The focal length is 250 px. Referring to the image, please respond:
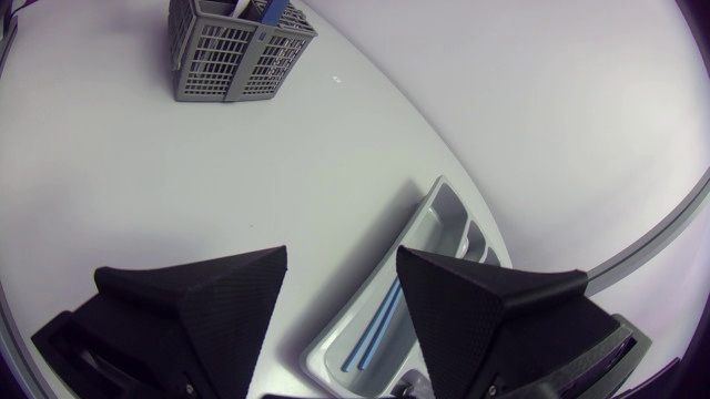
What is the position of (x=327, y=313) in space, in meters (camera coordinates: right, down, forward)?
(-0.017, 0.124, 0.225)

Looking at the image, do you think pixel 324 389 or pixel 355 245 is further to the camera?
pixel 355 245

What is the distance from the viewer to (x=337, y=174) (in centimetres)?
33.9

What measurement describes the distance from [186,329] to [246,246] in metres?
0.182

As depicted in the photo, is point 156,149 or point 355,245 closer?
point 156,149

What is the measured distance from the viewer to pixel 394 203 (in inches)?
15.05

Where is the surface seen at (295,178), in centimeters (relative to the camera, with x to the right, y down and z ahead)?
(-5.7, -0.9, 29.1)

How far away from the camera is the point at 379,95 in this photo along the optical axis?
1.887 ft

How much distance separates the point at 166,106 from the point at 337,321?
286mm

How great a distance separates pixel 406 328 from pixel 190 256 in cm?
23.0

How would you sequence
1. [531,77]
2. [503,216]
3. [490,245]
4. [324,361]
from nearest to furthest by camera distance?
[324,361]
[490,245]
[531,77]
[503,216]

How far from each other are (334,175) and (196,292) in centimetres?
29.0

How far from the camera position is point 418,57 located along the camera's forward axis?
0.635 metres

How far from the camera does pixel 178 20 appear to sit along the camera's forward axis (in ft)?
0.628

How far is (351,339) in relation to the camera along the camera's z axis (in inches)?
8.62

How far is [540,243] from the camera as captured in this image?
64.7 cm

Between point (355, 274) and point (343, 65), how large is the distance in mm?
475

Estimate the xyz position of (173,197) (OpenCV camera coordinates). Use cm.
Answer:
(-15.5, 1.0, 19.0)

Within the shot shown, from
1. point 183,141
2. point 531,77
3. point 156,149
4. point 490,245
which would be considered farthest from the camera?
point 531,77

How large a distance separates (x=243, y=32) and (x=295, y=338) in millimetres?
296

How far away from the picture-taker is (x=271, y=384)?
0.156 metres

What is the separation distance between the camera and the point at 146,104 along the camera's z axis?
0.209m

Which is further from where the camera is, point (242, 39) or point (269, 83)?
point (269, 83)
